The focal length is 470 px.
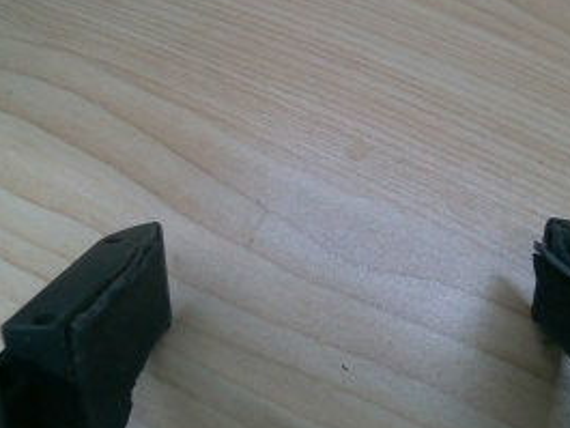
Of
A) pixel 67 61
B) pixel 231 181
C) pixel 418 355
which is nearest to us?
pixel 418 355

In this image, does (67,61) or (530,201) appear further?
(67,61)

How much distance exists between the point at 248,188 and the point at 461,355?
63mm

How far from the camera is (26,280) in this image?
0.110m

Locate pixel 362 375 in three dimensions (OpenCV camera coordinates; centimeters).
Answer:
(1.6, 3.3, 9.5)

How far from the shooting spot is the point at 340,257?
0.355 ft

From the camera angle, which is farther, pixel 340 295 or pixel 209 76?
pixel 209 76

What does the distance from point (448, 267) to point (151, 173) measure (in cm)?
7.7

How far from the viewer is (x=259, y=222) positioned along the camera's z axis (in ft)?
0.373

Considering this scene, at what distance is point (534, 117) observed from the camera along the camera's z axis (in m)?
0.125

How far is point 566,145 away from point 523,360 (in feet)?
0.199

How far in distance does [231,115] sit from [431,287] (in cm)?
7.0

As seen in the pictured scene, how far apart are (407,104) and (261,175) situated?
1.83 inches

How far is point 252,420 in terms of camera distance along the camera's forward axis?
9.2 centimetres

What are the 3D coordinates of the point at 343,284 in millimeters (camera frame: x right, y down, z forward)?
(13, 16, 105)

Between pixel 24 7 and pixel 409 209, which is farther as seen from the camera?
pixel 24 7

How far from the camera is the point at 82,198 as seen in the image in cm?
12.0

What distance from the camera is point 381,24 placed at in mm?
145

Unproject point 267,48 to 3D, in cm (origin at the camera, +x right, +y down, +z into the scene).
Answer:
(-0.5, -5.0, 14.2)

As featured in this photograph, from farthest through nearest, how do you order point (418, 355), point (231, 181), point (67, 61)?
point (67, 61) → point (231, 181) → point (418, 355)

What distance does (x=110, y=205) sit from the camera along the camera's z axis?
11.8cm

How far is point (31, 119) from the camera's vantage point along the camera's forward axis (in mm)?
133

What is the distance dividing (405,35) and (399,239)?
0.071 metres
